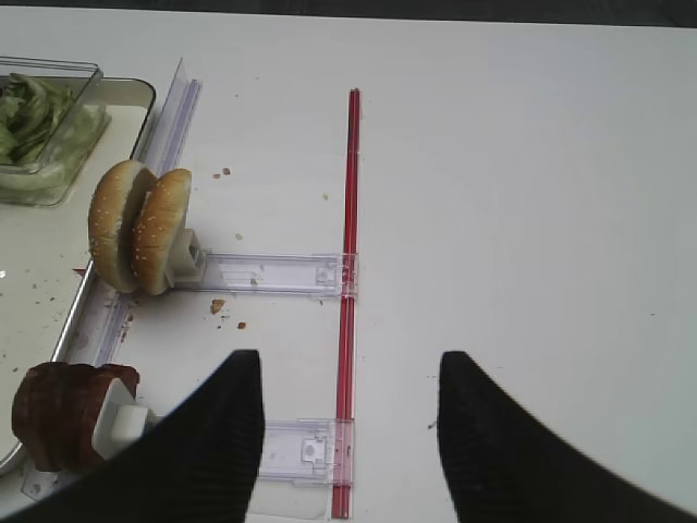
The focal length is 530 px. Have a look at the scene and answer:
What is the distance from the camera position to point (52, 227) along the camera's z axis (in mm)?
429

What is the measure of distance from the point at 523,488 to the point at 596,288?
37.9 centimetres

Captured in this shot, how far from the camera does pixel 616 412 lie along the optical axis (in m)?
0.350

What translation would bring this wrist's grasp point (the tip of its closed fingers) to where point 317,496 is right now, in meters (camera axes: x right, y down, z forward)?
(-0.020, 0.114, 0.194)

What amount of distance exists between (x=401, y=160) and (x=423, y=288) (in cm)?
13.9

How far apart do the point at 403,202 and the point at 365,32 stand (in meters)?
0.266

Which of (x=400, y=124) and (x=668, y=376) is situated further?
(x=400, y=124)

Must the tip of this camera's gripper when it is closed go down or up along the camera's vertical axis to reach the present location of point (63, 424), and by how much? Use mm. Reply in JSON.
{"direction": "down", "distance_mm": 59}

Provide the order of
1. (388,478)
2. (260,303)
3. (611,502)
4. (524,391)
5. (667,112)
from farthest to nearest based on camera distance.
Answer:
1. (667,112)
2. (260,303)
3. (524,391)
4. (388,478)
5. (611,502)

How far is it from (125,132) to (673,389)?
49.4cm

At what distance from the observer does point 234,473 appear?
72mm

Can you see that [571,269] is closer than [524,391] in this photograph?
No

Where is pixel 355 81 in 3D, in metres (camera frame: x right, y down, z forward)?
(0.004, -0.173, 0.561)

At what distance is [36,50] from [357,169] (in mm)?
385

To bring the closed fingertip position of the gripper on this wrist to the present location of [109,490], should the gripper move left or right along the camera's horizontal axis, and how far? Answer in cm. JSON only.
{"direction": "left", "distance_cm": 3.0}

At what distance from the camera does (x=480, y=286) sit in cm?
40.8

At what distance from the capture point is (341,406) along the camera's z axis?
1.132ft

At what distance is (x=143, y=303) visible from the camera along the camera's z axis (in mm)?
389

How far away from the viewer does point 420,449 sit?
0.078 metres

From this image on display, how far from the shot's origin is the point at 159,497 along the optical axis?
65 mm

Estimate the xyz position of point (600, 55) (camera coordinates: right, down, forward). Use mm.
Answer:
(280, -213, 602)

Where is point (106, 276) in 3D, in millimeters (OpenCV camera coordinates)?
(-157, 20, 342)

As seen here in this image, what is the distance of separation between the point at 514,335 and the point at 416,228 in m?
0.116

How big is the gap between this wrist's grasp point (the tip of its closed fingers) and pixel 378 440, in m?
0.232

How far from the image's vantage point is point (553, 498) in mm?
65

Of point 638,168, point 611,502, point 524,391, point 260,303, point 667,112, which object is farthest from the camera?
point 667,112

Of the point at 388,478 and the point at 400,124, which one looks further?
the point at 400,124
